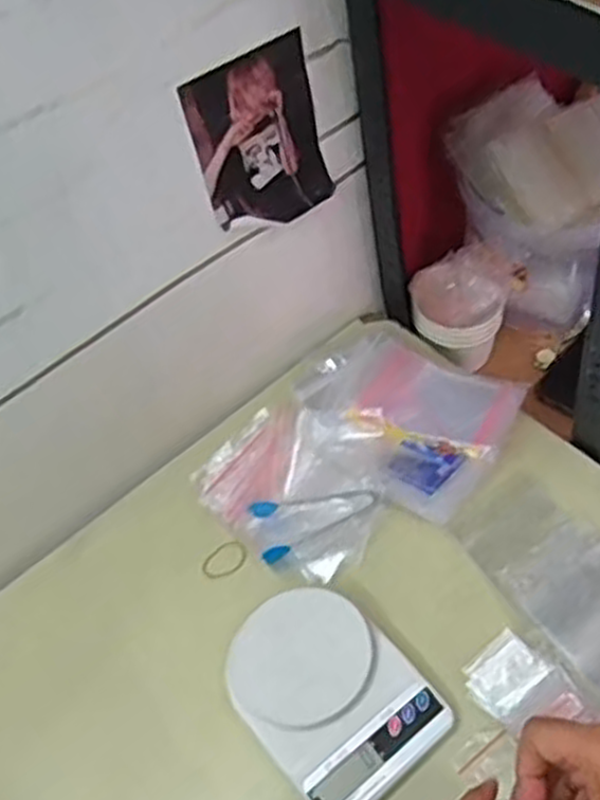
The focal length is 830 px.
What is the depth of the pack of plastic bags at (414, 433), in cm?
81.8
